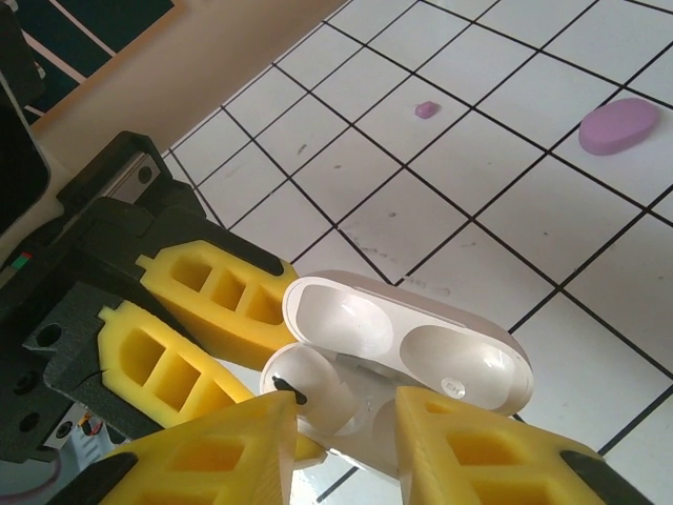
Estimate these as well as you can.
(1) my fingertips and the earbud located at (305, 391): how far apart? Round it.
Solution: About 1 cm
